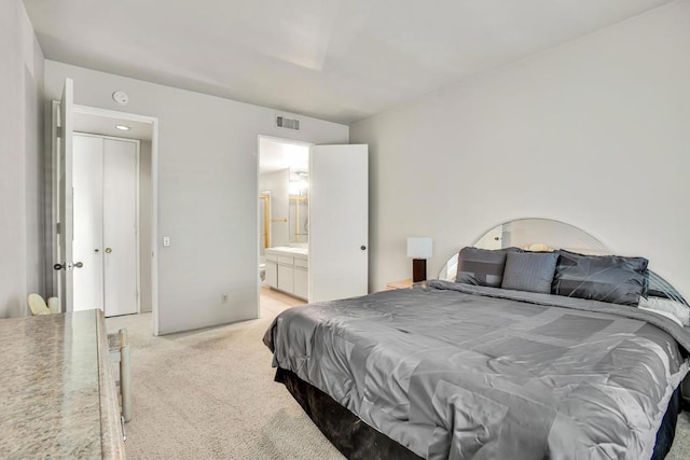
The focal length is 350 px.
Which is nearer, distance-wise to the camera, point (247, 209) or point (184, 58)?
point (184, 58)

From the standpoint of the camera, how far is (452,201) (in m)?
3.83

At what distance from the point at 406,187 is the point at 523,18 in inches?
84.2

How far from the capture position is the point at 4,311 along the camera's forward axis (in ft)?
5.66

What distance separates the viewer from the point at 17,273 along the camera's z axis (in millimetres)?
2078

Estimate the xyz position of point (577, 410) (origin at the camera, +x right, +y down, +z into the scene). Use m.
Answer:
(0.71, 0.55, 1.06)

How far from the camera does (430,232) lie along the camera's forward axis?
13.3 feet

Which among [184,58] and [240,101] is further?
[240,101]

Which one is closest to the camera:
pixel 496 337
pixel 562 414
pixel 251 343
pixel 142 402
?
pixel 562 414

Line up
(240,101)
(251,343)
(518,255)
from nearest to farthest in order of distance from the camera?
(518,255) < (251,343) < (240,101)

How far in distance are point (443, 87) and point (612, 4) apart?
5.31 ft

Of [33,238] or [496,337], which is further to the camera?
[33,238]

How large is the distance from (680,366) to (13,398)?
8.73 feet

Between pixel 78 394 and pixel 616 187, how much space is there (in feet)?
11.0

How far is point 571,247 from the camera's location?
2.87m

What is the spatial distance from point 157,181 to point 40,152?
0.96 m

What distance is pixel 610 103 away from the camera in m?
2.71

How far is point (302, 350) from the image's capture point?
207cm

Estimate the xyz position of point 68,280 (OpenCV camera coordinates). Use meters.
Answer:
(-1.83, 0.34, 2.32)

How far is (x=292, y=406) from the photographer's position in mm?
2326

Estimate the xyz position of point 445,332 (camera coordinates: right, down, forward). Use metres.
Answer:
(0.52, 0.52, 1.79)

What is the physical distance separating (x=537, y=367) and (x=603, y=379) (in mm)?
205

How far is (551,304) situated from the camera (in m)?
2.35
